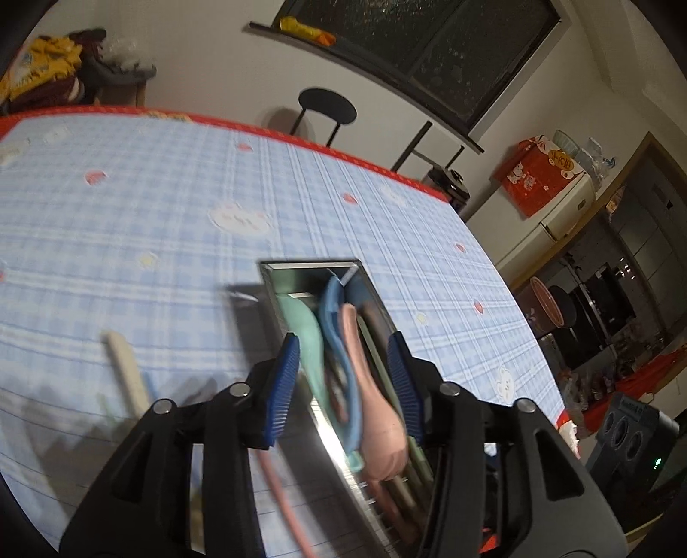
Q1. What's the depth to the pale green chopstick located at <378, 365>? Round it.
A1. 21 centimeters

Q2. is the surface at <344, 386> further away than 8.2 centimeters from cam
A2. yes

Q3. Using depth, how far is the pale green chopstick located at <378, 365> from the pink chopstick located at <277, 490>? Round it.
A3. 13 centimeters

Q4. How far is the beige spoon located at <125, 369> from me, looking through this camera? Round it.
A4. 11 centimeters

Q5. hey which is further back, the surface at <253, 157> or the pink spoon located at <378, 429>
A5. the surface at <253, 157>

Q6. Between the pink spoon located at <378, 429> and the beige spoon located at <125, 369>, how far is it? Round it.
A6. 17 centimeters

